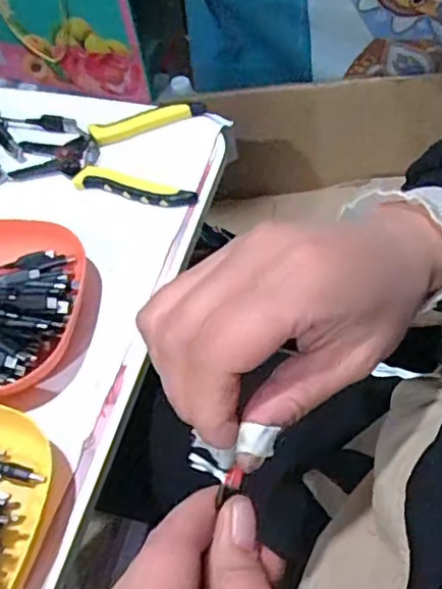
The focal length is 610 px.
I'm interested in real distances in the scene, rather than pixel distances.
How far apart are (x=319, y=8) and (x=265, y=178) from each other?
0.250m

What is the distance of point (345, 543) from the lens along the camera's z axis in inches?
11.94

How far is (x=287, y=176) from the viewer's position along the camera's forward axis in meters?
0.863

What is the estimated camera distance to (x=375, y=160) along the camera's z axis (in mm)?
836

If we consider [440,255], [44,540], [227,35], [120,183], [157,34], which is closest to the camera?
[440,255]

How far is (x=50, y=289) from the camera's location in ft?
1.393

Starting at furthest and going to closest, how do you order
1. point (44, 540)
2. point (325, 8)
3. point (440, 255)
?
point (325, 8) → point (44, 540) → point (440, 255)

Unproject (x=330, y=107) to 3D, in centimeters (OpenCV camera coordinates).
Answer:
(14.6, -24.8, 78.4)

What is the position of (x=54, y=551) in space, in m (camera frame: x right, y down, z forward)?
(-0.091, 0.145, 0.365)

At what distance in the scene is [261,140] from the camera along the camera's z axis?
2.713 feet

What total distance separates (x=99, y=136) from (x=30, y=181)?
70 millimetres

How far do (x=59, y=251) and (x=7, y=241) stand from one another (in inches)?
1.53

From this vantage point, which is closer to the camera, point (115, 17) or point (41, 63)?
point (115, 17)

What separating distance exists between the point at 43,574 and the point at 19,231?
0.237m

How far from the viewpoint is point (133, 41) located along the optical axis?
918 mm

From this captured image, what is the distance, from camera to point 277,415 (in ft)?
0.717

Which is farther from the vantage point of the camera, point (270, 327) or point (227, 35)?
point (227, 35)

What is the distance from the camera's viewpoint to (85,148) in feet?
1.780

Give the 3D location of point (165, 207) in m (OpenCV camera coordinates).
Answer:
(-0.042, -0.070, 0.497)

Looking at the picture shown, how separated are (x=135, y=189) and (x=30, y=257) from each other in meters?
0.096

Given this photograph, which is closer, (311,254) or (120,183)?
(311,254)

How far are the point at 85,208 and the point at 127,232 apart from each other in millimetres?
45

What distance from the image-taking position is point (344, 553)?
0.981ft
